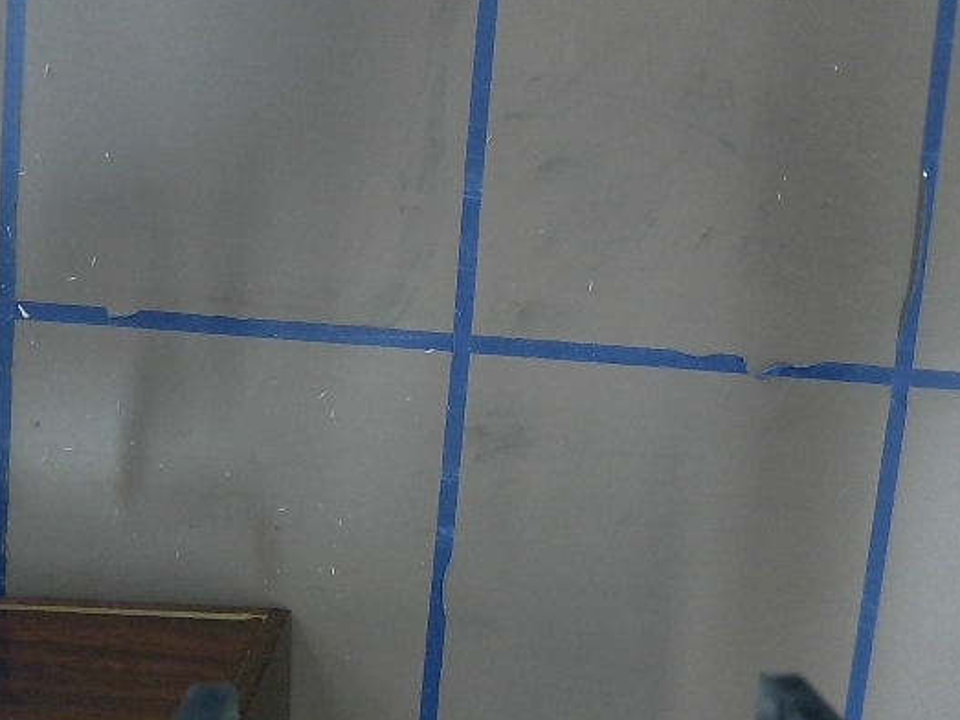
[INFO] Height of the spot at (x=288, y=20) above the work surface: 0 cm.
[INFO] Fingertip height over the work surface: 30 cm.
